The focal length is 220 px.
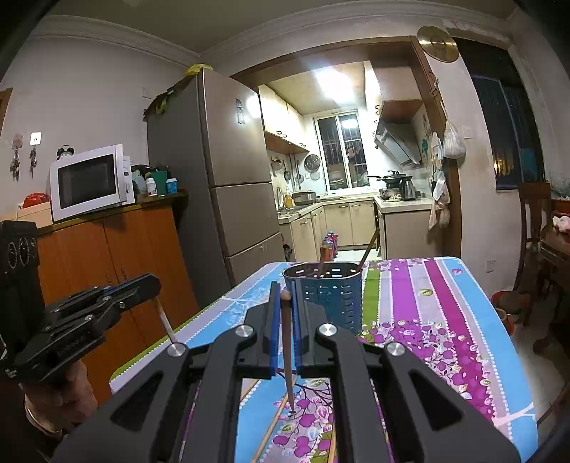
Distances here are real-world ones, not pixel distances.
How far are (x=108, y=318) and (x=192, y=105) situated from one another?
3.957ft

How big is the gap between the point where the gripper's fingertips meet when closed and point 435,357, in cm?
34.0

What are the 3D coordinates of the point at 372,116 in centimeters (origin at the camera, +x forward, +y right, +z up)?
(234.2, 110.2, 151.8)

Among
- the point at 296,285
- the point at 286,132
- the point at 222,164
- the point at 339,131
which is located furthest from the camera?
the point at 339,131

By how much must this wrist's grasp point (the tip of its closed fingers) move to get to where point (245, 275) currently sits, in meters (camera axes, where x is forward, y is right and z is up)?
(1.029, -0.221, -0.177)

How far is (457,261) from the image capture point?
1.890ft

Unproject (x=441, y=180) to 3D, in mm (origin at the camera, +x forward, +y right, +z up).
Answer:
(1245, 1113, 395)

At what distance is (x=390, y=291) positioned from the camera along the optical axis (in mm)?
529

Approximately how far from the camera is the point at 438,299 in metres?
0.424

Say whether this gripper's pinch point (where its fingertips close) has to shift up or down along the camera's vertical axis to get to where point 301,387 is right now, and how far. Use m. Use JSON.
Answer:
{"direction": "down", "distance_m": 0.210}

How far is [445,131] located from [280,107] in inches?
80.42

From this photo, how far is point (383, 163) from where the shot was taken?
3191 mm

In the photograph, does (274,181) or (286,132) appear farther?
(274,181)

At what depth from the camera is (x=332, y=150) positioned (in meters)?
3.506

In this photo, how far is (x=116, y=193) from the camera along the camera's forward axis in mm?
647

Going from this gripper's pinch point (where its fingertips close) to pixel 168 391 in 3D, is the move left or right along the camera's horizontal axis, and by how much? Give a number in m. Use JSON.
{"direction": "left", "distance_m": 0.036}

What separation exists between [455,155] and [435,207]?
42.5 cm

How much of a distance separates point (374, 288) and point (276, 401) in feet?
1.345

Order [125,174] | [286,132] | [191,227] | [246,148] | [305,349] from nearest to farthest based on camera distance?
1. [305,349]
2. [125,174]
3. [191,227]
4. [246,148]
5. [286,132]

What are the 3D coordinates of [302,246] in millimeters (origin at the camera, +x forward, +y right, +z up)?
(2212, 163, -114)

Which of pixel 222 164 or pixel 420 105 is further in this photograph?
pixel 420 105

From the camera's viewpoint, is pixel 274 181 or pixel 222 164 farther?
pixel 274 181

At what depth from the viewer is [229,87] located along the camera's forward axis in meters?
1.061

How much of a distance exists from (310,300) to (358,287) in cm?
9.2

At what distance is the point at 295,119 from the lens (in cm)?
297.4

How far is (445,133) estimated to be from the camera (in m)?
1.066

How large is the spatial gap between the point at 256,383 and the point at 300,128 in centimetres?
349.0
